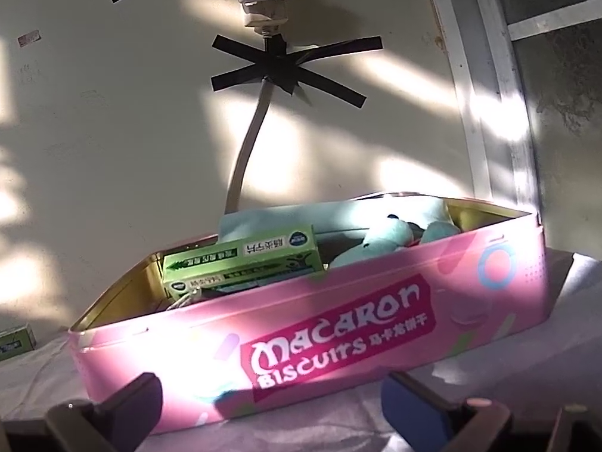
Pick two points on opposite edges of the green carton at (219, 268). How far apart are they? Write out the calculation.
True size ≈ 12.6 cm
Edge pixels: (162, 280), (317, 248)
Apparent size = √((317 - 162)² + (280 - 248)²) = 158 px
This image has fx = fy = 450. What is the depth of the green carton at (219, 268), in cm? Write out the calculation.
Distance = focal length × true size / apparent size = 450 × 12.6 / 158 = 35.9 cm
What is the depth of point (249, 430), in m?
0.232
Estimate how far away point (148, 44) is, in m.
0.491
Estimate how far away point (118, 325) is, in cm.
22.9
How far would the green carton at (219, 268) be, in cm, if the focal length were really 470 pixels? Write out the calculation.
Distance = focal length × true size / apparent size = 470 × 12.6 / 158 = 37.5 cm
